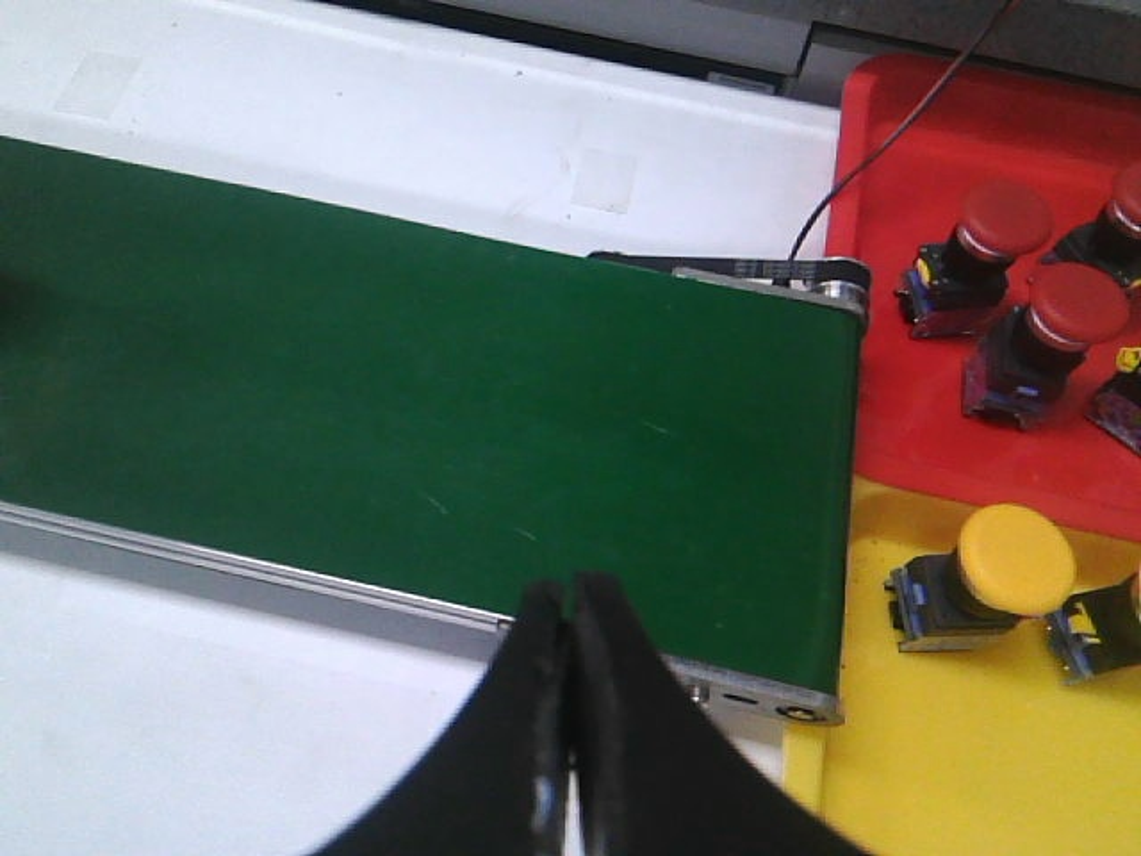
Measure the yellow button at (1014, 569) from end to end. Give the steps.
Physical size ≈ 3.7 cm
Opposite edges: (1004, 611), (1029, 509)
Size in the image = √((1029 - 1004)² + (611 - 509)²) = 105 px
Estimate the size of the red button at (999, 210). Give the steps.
Physical size ≈ 3.5 cm
Opposite edges: (975, 186), (1036, 247)
Size in the image = √((1036 - 975)² + (247 - 186)²) = 86 px
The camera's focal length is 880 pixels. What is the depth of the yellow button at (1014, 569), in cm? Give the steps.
Distance = focal length · physical size / size in the image = 880 · 3.7 / 105 = 31.0 cm
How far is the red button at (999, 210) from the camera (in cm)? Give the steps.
Distance = focal length · physical size / size in the image = 880 · 3.5 / 86 = 35.8 cm
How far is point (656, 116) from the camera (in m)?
0.49
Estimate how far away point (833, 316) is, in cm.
34.6
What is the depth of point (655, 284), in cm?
34.9
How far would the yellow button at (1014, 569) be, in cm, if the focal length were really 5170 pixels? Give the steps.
Distance = focal length · physical size / size in the image = 5170 · 3.7 / 105 = 182.2 cm
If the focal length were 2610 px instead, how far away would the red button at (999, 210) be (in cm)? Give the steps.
Distance = focal length · physical size / size in the image = 2610 · 3.5 / 86 = 106.2 cm
